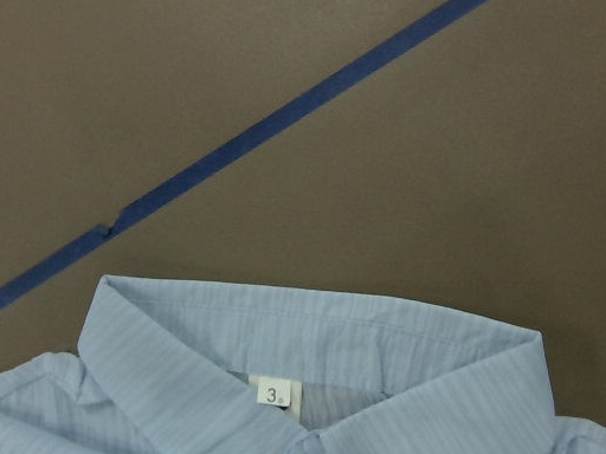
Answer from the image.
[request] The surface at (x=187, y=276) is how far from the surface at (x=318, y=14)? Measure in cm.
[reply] Around 14.1 cm, point to point.
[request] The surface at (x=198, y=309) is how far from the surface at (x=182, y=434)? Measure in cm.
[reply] Around 5.9 cm, point to point.
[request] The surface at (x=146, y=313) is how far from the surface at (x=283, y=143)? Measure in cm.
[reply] Around 10.4 cm, point to point.
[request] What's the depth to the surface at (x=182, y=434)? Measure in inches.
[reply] 10.3 in from the camera.
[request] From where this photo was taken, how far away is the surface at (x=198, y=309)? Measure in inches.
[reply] It's 10.3 in away.
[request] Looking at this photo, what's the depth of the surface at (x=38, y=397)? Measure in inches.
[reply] The depth is 10.9 in.
